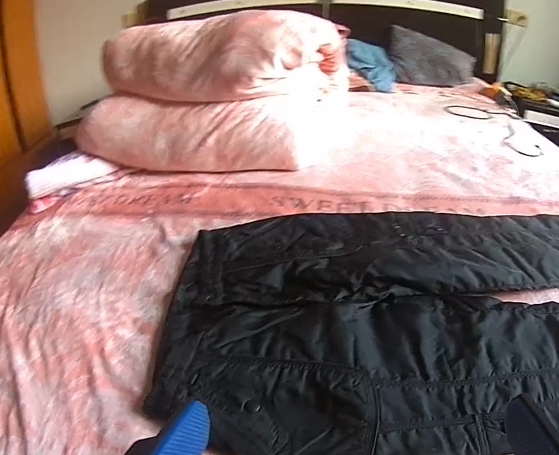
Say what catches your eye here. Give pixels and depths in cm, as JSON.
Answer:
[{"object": "folded pink duvet", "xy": [215, 89], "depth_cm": 78.5}, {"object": "pink bed", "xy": [59, 340], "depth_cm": 45.6}]

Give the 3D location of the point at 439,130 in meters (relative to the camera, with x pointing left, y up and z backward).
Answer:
(-0.478, 0.317, -1.045)

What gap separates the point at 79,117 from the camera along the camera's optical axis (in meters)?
1.84

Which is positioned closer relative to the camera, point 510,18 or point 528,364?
point 528,364

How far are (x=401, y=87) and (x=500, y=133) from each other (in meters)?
0.58

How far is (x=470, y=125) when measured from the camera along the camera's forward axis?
1.11 m

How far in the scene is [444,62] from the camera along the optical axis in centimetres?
153.8

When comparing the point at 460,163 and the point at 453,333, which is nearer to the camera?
the point at 453,333

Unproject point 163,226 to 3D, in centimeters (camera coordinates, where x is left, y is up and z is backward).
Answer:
(22.3, 0.8, -67.9)

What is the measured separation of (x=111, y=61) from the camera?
881 millimetres

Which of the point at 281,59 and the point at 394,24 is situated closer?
the point at 281,59

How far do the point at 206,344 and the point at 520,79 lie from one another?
2.26 m

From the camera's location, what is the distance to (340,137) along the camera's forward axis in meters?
1.00

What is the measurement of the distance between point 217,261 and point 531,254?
49.5 cm

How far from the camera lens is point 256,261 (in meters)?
0.53

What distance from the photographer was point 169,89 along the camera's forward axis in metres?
0.82

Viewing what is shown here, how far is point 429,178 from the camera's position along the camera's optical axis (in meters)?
0.77

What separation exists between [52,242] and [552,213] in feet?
3.53
